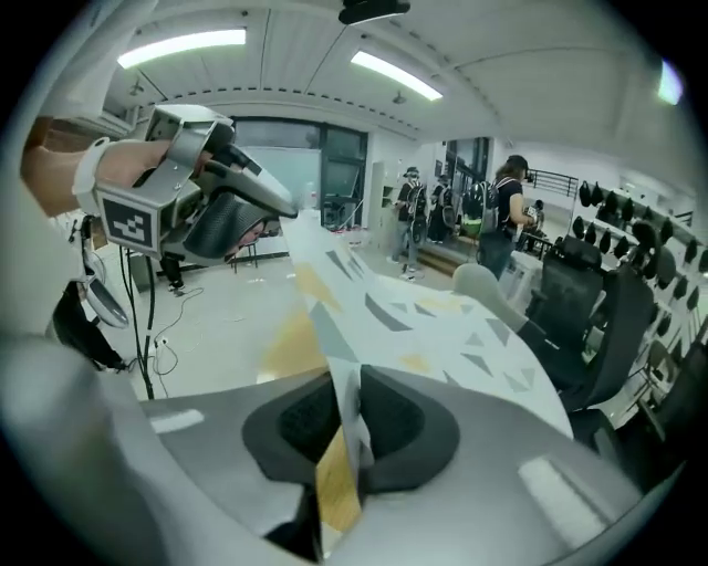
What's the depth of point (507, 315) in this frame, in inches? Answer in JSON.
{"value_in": 24.1}
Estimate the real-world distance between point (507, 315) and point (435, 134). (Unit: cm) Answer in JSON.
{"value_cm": 400.1}
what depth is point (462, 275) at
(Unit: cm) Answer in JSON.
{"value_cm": 63.7}
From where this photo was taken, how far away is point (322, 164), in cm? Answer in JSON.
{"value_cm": 275.4}
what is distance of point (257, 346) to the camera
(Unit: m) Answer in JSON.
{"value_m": 1.134}
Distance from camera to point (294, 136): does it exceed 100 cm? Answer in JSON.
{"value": true}
